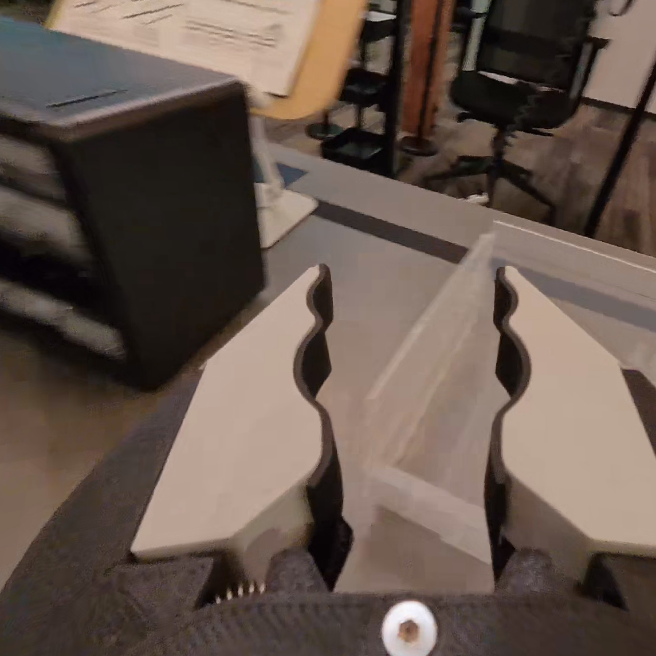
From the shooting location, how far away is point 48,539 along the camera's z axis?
71 millimetres

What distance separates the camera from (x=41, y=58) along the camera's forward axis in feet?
1.184

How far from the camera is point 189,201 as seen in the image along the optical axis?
362 mm

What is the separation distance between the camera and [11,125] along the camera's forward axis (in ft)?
0.931

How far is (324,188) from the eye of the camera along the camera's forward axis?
0.716 metres

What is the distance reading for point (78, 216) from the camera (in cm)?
30.4

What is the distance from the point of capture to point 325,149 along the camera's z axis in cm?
235.3

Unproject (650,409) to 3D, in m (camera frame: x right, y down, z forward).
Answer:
(0.058, 0.014, 0.073)

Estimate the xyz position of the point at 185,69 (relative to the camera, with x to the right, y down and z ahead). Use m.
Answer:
(-0.102, -0.200, 0.373)

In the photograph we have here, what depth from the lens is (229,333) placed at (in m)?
0.469

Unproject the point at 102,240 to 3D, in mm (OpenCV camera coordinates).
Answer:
(-131, -56, 313)

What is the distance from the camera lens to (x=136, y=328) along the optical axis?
1.187 feet
